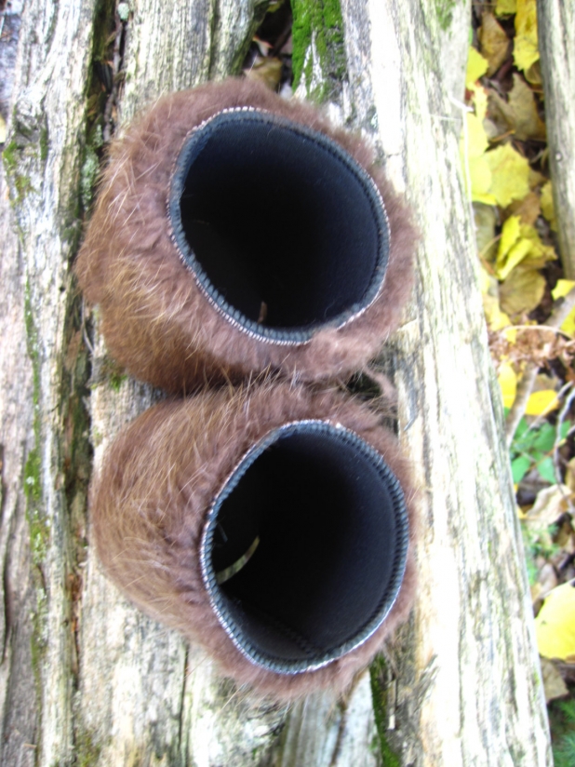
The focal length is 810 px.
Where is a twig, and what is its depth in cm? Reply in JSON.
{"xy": [520, 401], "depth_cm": 38.8}
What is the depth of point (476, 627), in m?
0.256
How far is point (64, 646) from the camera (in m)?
0.267
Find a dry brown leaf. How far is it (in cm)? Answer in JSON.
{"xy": [517, 112], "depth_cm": 41.7}
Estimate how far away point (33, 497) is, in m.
0.269
